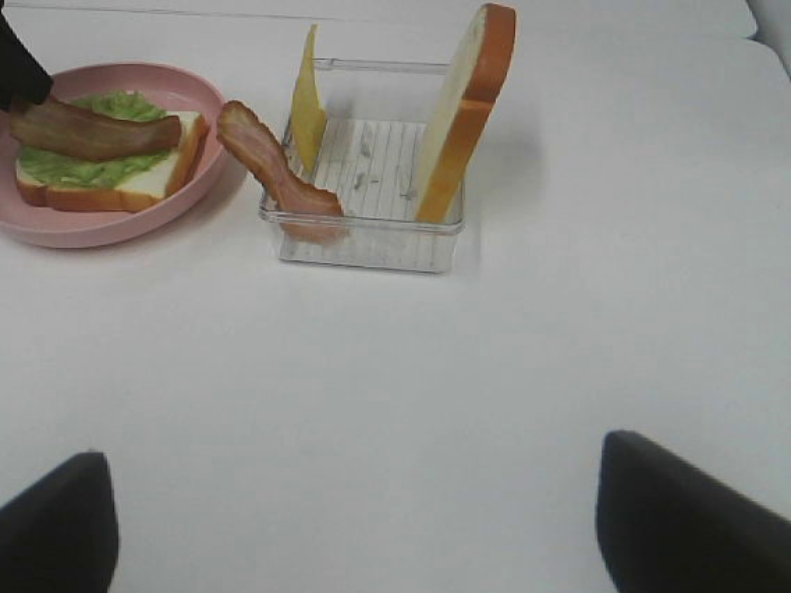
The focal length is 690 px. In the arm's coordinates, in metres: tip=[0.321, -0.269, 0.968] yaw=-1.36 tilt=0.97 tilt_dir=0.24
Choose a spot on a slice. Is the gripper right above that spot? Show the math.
Slice: pixel (479, 66)
Where the gripper would land: below the picture
Offset right in the picture ≈ 0.079 m
Offset up in the picture ≈ 0.301 m
Picture right, in the arm's axes = (cos(yaw), sin(yaw)) = (cos(-1.36), sin(-1.36)) = (0.209, -0.978)
Picture up, in the arm's axes = (-sin(yaw), cos(yaw)) = (0.978, 0.209)
Move = offset right × picture right + offset up × picture up = 0.079 × (0.209, -0.978) + 0.301 × (0.978, 0.209) = (0.311, -0.014) m
Target = tip + move = (0.321, -0.269) + (0.311, -0.014) = (0.632, -0.283) m
Length of the move = √(0.311² + (-0.014)²) = 0.311 m
Lined up (within 0.02 m)? 0.311 ≥ 0.02, so no
